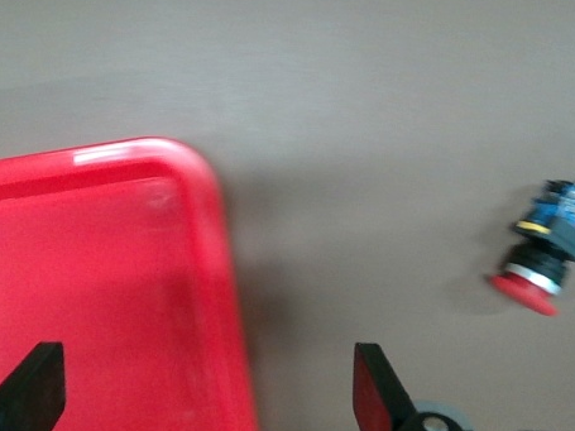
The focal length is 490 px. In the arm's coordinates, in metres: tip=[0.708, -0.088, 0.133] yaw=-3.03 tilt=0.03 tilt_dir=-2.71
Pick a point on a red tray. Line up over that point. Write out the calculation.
Red tray: at (90, 248)
Going straight down, the gripper lands at: (217, 263)
Error right in the picture ≈ -0.077 m
Error up in the picture ≈ 0.005 m
Picture right, in the arm's axes = (cos(yaw), sin(yaw)) = (cos(-3.03), sin(-3.03)) = (-0.994, -0.111)
Picture up, in the arm's axes = (-sin(yaw), cos(yaw)) = (0.111, -0.994)
Move = error right * picture right + error up * picture up = -0.077 * (-0.994, -0.111) + 0.005 * (0.111, -0.994) = (0.077, 0.004) m
Target = tip + move = (0.708, -0.088) + (0.077, 0.004) = (0.785, -0.084) m
Distance to move = sqrt(0.077^2 + 0.004^2) = 0.077 m
Lined up to begin with (within 0.02 m)? 0.077 >= 0.02, so no
